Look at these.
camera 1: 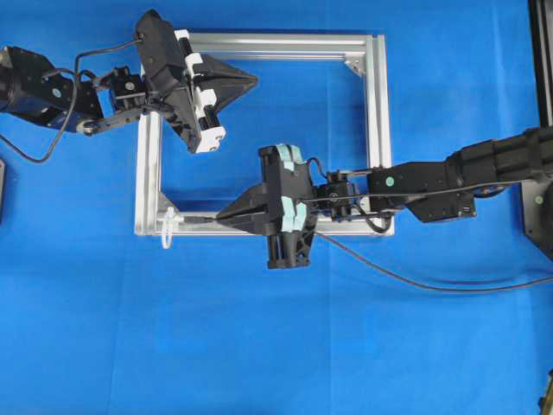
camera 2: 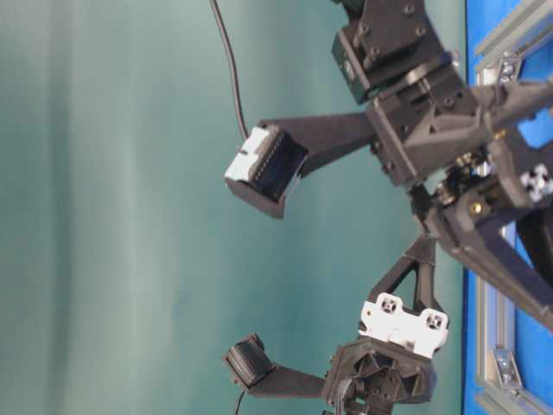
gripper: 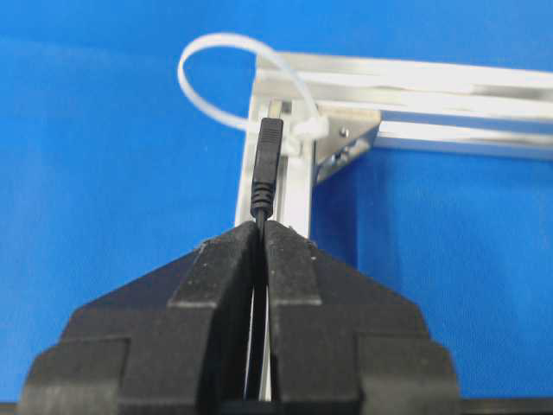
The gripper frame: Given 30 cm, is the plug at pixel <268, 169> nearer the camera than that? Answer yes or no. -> Yes
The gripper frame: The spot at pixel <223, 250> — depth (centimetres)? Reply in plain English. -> The spot at pixel <223, 250> lies at roughly 11.9 cm from the camera.
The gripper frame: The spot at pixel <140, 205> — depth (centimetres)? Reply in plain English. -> The distance from the camera to the spot at pixel <140, 205> is 25.2 cm.
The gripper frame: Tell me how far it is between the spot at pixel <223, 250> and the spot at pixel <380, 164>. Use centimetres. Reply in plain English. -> The spot at pixel <380, 164> lies at a distance from the spot at pixel <223, 250> of about 16.2 cm.
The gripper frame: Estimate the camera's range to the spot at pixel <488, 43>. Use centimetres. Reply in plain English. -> Looking through the camera, the spot at pixel <488, 43> is about 31.0 cm away.
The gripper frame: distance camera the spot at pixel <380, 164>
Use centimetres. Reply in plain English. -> Judging by eye, the spot at pixel <380, 164> is 26.6 cm from the camera.
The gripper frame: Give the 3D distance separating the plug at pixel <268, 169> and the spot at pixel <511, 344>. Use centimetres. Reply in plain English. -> Measured point to point, the plug at pixel <268, 169> and the spot at pixel <511, 344> are 12.8 cm apart.
